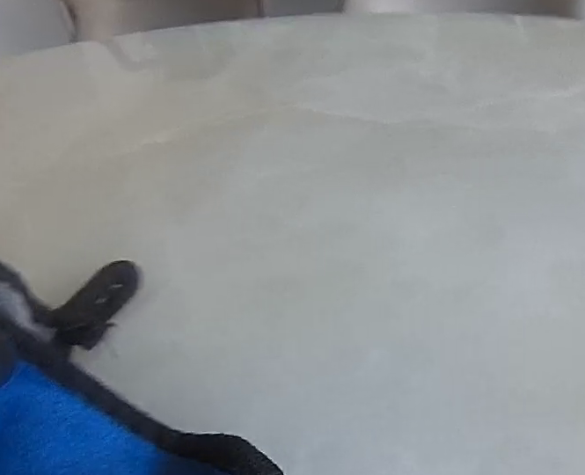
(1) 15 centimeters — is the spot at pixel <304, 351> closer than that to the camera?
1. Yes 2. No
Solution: 2. No
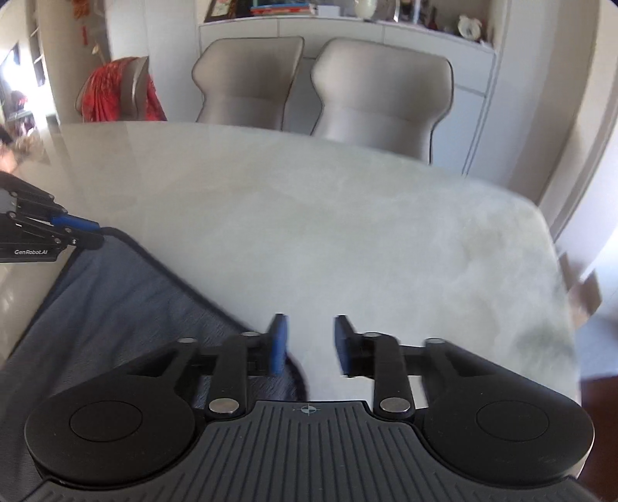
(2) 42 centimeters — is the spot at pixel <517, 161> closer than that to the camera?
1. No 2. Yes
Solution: 1. No
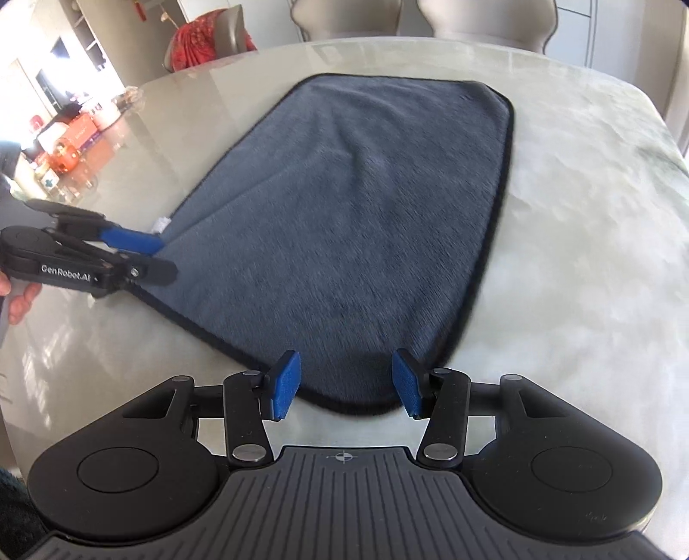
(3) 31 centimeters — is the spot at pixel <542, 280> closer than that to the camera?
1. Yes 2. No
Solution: 1. Yes
